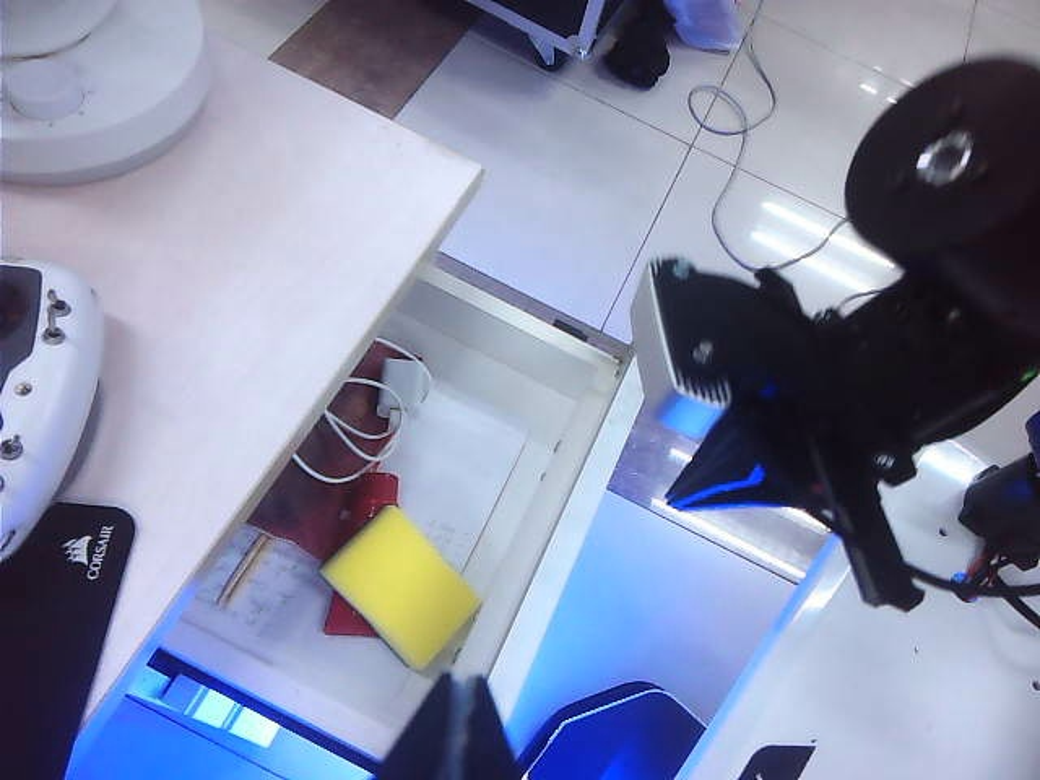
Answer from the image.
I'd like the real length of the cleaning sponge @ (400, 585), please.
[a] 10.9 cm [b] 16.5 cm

[a]

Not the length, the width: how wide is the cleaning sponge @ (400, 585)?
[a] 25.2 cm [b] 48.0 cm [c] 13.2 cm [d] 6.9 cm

[d]

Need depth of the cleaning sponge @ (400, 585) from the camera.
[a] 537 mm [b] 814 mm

[a]

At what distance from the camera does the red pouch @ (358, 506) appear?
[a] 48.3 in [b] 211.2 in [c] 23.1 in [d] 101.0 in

[c]

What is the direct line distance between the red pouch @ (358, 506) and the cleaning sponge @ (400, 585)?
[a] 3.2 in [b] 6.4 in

[a]

